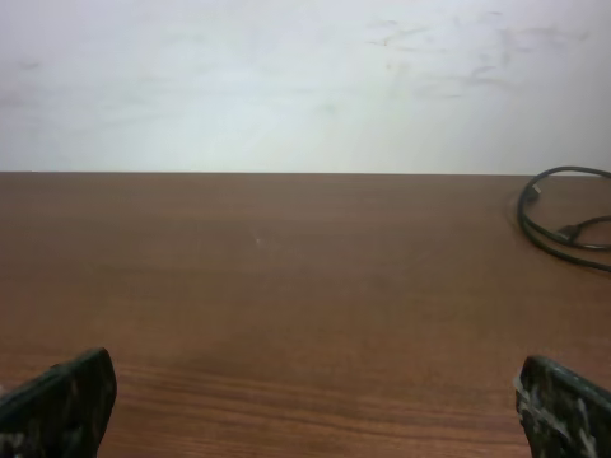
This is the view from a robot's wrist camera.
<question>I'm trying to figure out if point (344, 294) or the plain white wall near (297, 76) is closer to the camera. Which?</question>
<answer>It's point (344, 294).</answer>
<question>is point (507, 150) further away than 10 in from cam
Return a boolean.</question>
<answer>true</answer>
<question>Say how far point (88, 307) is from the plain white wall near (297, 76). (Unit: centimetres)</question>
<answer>That's roughly 38.4 cm.</answer>
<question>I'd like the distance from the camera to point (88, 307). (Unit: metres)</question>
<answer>0.394 m, roughly.</answer>
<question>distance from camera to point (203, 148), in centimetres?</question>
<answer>Point (203, 148) sits about 64.6 cm away.</answer>
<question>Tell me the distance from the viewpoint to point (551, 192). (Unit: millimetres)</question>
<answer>530 mm from the camera.</answer>
